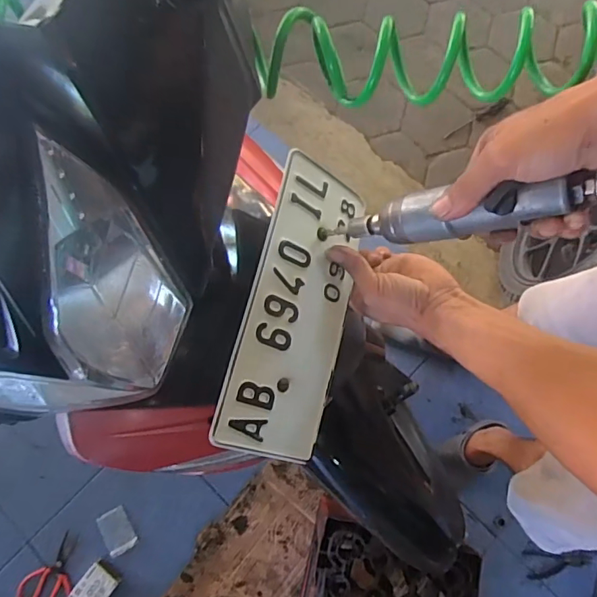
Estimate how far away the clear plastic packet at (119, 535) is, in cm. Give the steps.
Endpoints: (107, 511), (126, 551)
True size ~ 10.9 cm
Apparent size = sqrt((126 - 107)**2 + (551 - 511)**2) = 44 px
Focal length ~ 490 px
Depth = focal length * true size / apparent size = 490 * 10.9 / 44 = 121.4 cm
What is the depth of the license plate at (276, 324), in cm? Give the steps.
Endpoints: (335, 177), (255, 455)
True size ~ 26.7 cm
Apparent size = sqrt((335 - 255)**2 + (455 - 177)**2) = 289 px
Depth = focal length * true size / apparent size = 490 * 26.7 / 289 = 45.3 cm
